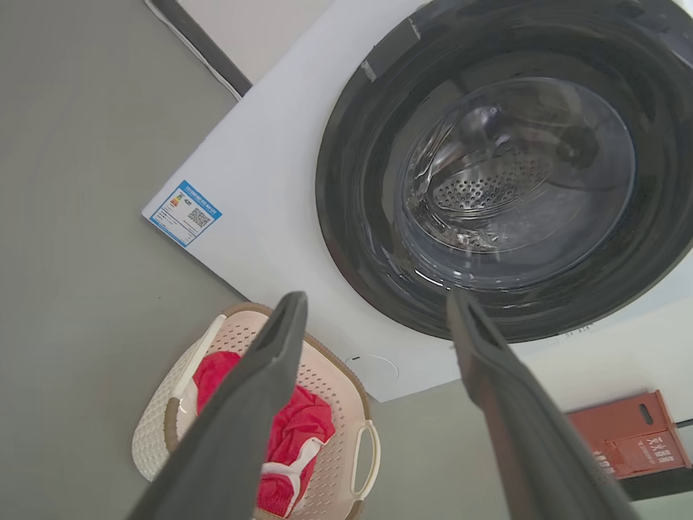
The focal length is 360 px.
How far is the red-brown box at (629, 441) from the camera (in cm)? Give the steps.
Actual size ≈ 44.3 cm
Opposite edges: (618, 399), (639, 476)
Size in the image = √((639 − 618)² + (476 − 399)²) = 80 px
Depth = focal length × actual size / size in the image = 360 × 44.3 / 80 = 199.3 cm
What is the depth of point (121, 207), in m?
0.588
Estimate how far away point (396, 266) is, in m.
0.569
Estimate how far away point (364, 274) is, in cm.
56.1
